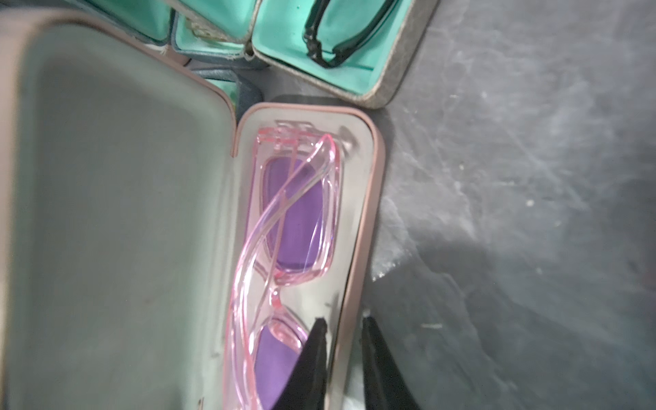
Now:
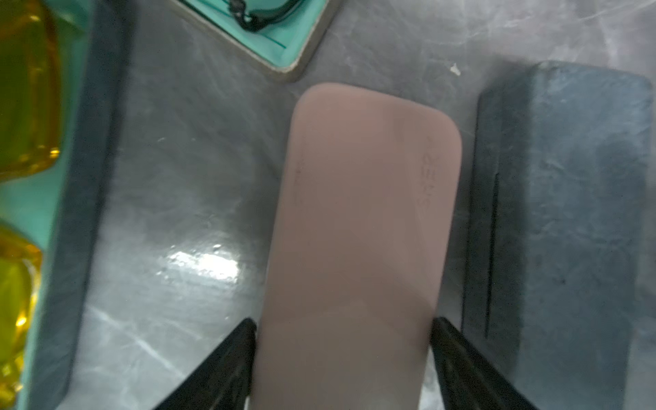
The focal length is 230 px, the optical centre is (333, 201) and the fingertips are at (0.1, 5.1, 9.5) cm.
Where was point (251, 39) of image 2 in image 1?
[335, 74]
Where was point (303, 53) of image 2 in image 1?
[387, 70]
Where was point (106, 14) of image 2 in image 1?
[244, 93]
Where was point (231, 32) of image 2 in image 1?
[317, 74]
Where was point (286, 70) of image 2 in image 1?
[367, 96]
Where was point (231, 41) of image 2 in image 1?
[317, 83]
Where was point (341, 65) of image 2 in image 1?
[448, 65]
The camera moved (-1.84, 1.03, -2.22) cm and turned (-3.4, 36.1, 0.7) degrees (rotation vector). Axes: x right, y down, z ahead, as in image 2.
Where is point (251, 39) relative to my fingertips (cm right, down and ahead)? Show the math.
Same point in image 1: (335, 74)
Lens distortion: small
Without the rotation = (335, 74) rotated by (3.4, -36.1, -0.7) degrees = (162, 23)
Shift in x = 162 - 251 = -89 px
Pixels from centre = 162 - 333 = -171 px
Depth = (focal length * move right - pixels from centre * move ahead) / shift = (230 * (-1.84) - (-171) * (-2.22)) / (-89) = (-423.2 - 379.62) / (-89) = -802.82 / (-89) = 9.0 cm
Right of the camera ≈ -3.2 cm
Down from the camera ≈ -5.9 cm
From the fingertips = (right, down, depth) - fingertips = (-3.2, -5.9, 9.0) - (0.1, 5.1, 9.5) = (-3.3, -11.0, -0.5) cm
Between the fingers? no
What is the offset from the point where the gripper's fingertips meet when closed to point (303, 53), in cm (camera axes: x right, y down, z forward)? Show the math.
Same point in image 1: (387, 70)
Lens distortion: small
Without the rotation = (387, 70) rotated by (3.4, -36.1, -0.7) degrees = (233, 43)
Shift in x = 233 - 303 = -70 px
Pixels from centre = 233 - 333 = -100 px
Depth = (focal length * move right - pixels from centre * move ahead) / shift = (230 * (-1.84) - (-100) * (-2.22)) / (-70) = (-423.2 - 222) / (-70) = -645.2 / (-70) = 9.2 cm
Right of the camera ≈ -1.2 cm
Down from the camera ≈ -5.5 cm
From the fingertips = (right, down, depth) - fingertips = (-1.2, -5.5, 9.2) - (0.1, 5.1, 9.5) = (-1.3, -10.6, -0.3) cm
Between the fingers? no
